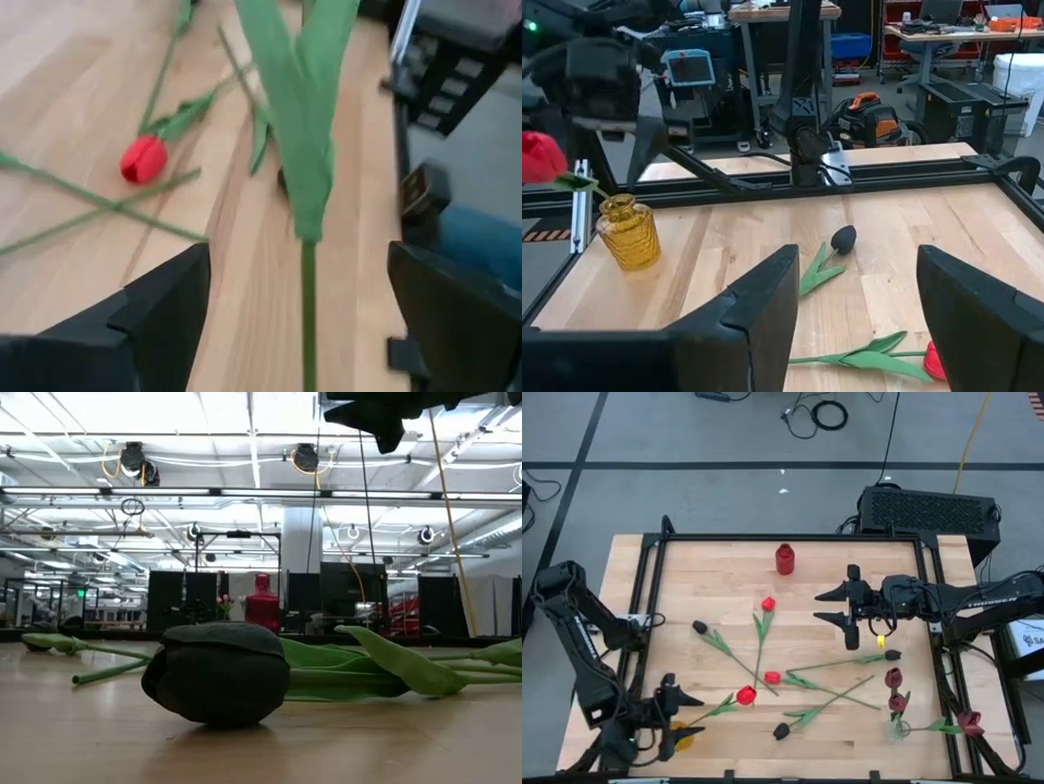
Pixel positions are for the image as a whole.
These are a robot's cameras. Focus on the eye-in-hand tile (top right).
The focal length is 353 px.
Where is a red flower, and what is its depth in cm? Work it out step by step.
Location: (527, 158)
Edges: (549, 183), (555, 141)
Span in pixels = sqrt((555 - 549)^2 + (183 - 141)^2) = 42 px
True span: about 4.1 cm
Distance from the camera = focal length * true span / span in pixels = 353 * 4.1 / 42 = 34.5 cm
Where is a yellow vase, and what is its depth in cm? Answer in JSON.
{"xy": [628, 230], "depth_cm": 48.0}
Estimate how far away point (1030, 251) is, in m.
0.516
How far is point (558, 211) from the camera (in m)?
0.627
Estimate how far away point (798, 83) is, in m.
0.565
